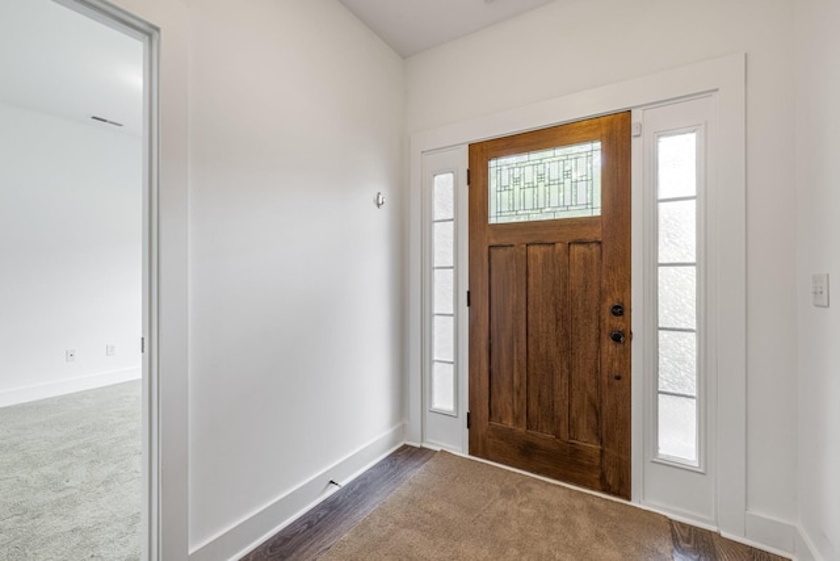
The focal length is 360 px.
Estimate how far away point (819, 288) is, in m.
1.462
